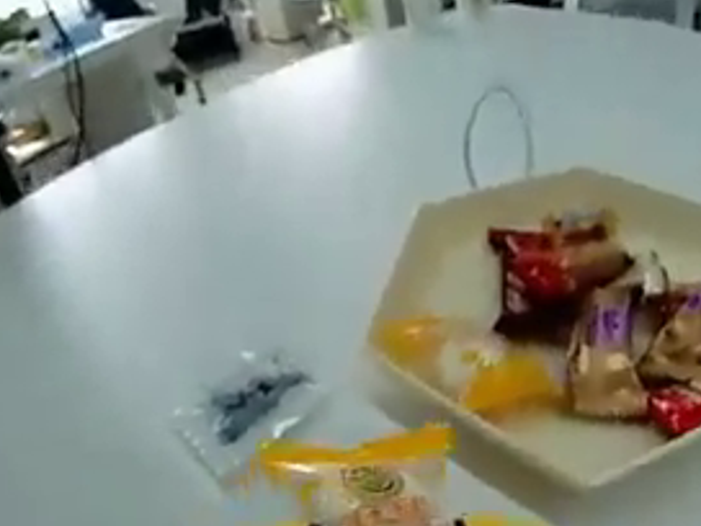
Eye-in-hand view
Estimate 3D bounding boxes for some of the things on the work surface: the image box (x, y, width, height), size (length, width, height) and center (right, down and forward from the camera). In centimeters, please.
- clear plastic packet: [376, 317, 188, 98], [7.8, 4.4, 3.1], [5.3, 4.8, 23.3] cm

